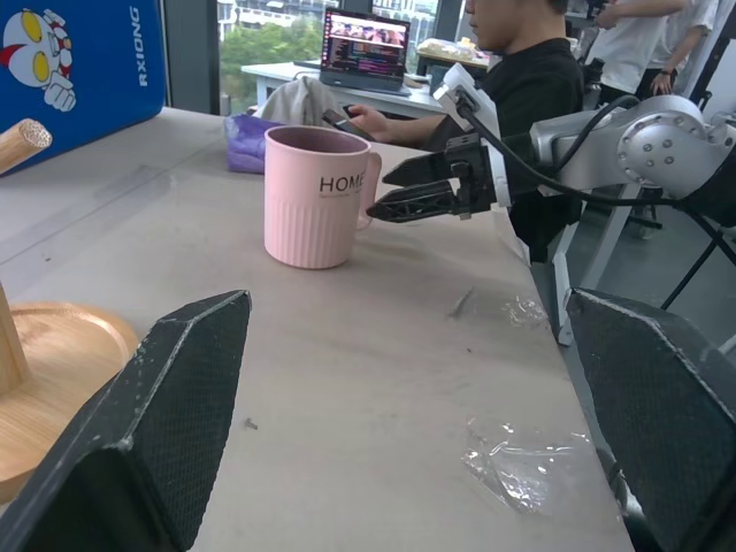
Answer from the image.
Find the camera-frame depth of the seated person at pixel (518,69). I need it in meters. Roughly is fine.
About 0.91 m

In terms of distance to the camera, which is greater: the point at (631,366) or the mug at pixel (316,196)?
The mug at pixel (316,196)

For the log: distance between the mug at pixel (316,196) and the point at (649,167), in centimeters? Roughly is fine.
About 23 cm

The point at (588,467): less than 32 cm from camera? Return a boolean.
True

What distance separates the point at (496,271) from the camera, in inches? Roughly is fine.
About 16 in

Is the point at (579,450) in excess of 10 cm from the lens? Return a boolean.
True

